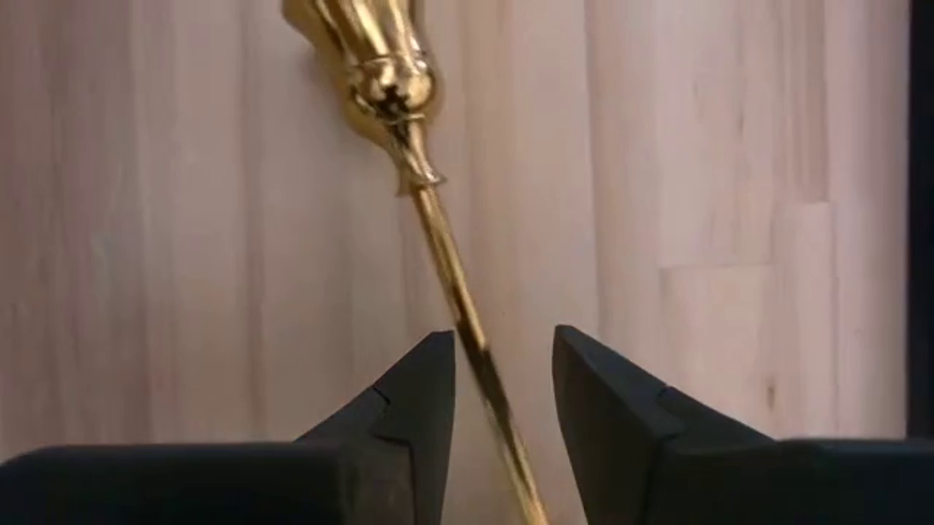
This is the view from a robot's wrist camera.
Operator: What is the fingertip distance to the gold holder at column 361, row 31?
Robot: about 0.072 m
